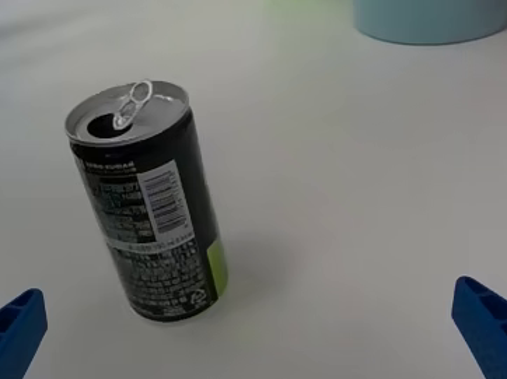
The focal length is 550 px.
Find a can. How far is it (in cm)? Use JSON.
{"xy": [140, 162], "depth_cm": 21.3}
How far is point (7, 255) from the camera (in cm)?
32.0
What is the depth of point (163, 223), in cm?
22.9
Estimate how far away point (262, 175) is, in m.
0.353
